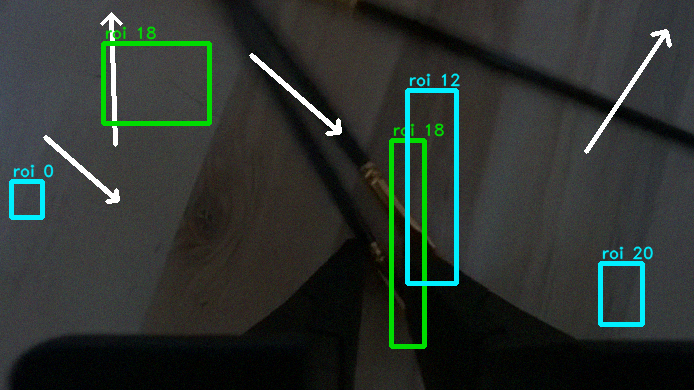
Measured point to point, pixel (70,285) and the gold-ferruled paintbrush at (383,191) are nine centimetres apart.
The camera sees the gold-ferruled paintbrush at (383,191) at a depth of ten centimetres.
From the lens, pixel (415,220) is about ten centimetres away.
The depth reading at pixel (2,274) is ten centimetres.
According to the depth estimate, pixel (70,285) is ten centimetres from the camera.
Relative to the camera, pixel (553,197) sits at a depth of ten centimetres.
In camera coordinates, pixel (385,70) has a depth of eleven centimetres.
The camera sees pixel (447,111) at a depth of eleven centimetres.
